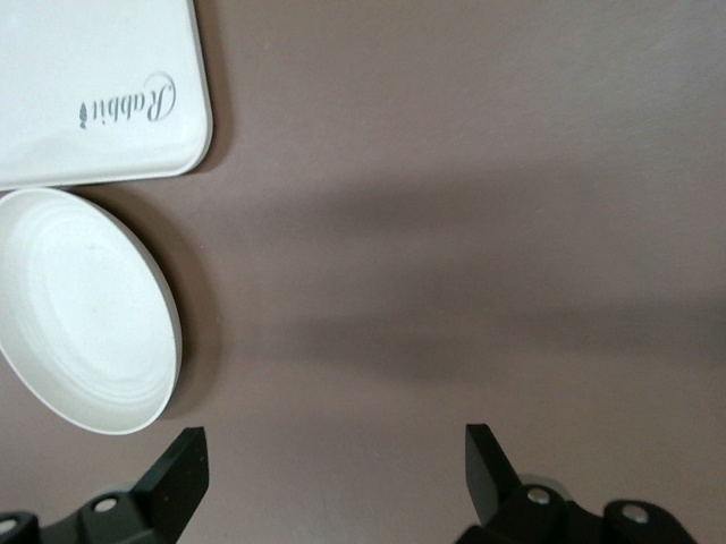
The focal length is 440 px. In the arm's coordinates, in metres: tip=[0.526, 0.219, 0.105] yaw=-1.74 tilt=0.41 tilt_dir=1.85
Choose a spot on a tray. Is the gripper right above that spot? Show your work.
Tray: pixel (91, 91)
Spot straight below the gripper: (410, 326)
Error right in the image ≈ -0.218 m
Error up in the image ≈ 0.139 m
Image right, in the arm's axes = (cos(yaw), sin(yaw)) = (cos(-1.74), sin(-1.74)) = (-0.168, -0.986)
Image up, in the arm's axes = (-sin(yaw), cos(yaw)) = (0.986, -0.168)
Move = error right × image right + error up × image up = -0.218 × (-0.168, -0.986) + 0.139 × (0.986, -0.168) = (0.174, 0.192) m
New position = tip + move = (0.526, 0.219) + (0.174, 0.192) = (0.700, 0.411) m
Distance to move = √(0.174² + 0.192²) = 0.259 m
Lined up (within 0.02 m)? 0.259 ≥ 0.02, so no
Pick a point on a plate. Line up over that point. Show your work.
Plate: pixel (78, 312)
Spot straight below the gripper: (410, 326)
Error right in the image ≈ -0.280 m
Error up in the image ≈ -0.026 m, ignoring height (the point only appears above the landing spot because of the viewpoint)
Image right, in the arm's axes = (cos(yaw), sin(yaw)) = (cos(-1.74), sin(-1.74)) = (-0.168, -0.986)
Image up, in the arm's axes = (-sin(yaw), cos(yaw)) = (0.986, -0.168)
Move = error right × image right + error up × image up = -0.280 × (-0.168, -0.986) + (-0.026) × (0.986, -0.168) = (0.021, 0.280) m
New position = tip + move = (0.526, 0.219) + (0.021, 0.280) = (0.547, 0.499) m
Distance to move = √(0.021² + 0.280²) = 0.281 m
Lined up before moving (within 0.02 m)? 0.281 ≥ 0.02, so no
